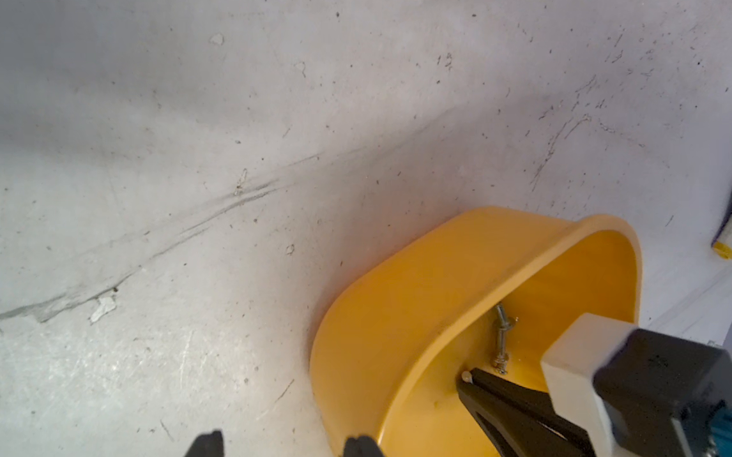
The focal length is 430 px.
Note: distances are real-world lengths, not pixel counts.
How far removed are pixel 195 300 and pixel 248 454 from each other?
8.2 cm

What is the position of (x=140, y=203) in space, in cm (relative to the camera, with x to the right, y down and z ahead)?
(-7.8, -0.8, 13.8)

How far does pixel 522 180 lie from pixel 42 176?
0.789ft

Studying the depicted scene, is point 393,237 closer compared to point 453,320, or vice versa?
point 453,320

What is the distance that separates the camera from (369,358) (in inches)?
6.31

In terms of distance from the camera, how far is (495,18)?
0.220m

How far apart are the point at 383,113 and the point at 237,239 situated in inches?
3.25

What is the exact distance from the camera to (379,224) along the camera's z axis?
20.9 cm

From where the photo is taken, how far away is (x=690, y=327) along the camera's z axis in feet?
1.694

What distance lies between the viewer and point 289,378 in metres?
0.200

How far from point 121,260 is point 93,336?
0.028 metres

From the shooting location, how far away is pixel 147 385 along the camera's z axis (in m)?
0.157

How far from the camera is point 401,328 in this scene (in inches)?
6.35

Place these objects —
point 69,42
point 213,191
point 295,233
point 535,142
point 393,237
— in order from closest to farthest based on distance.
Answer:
point 69,42
point 213,191
point 295,233
point 393,237
point 535,142

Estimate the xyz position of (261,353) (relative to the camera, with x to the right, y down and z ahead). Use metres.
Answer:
(-0.047, 0.052, 0.187)

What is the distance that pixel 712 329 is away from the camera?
562 mm

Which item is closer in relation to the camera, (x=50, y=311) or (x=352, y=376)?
(x=50, y=311)

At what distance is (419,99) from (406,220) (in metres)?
0.054

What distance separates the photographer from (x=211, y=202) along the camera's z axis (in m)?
0.154

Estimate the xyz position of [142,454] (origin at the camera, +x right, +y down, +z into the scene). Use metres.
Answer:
(-0.091, 0.086, 0.164)

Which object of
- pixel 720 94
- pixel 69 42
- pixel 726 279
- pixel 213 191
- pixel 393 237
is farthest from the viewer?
pixel 726 279

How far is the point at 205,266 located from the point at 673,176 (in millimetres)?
381

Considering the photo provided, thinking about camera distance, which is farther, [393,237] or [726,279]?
[726,279]
